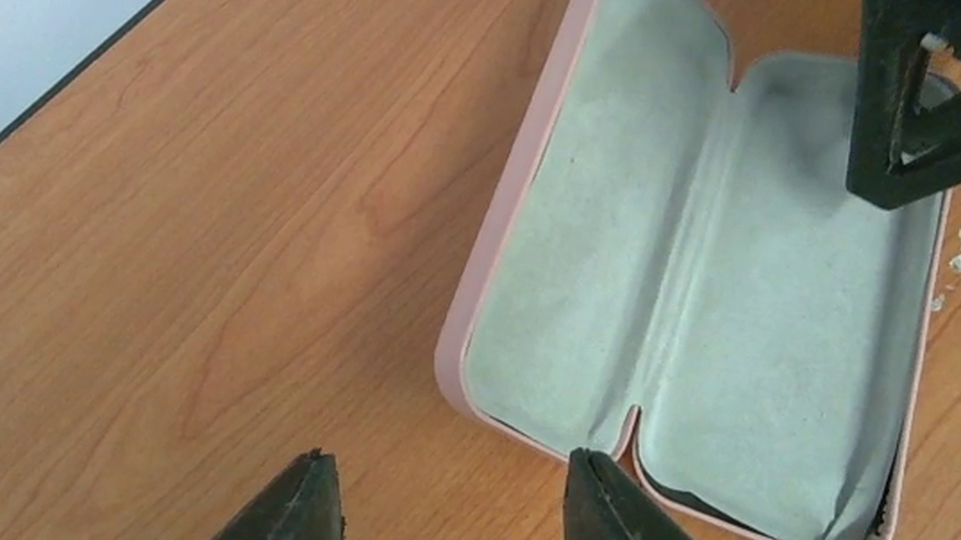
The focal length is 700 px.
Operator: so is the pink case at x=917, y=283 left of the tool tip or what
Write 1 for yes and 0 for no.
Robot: 0
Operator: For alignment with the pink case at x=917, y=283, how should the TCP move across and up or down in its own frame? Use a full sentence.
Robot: The sideways and vertical offset from the gripper's axis to the pink case at x=917, y=283 is 144 mm to the right and 30 mm down.
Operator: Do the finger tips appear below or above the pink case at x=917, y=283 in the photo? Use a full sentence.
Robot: In the photo, the finger tips are below the pink case at x=917, y=283.
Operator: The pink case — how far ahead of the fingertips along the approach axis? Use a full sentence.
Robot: Measured along the approach axis, the fingertips are short of the pink case by 119 mm.
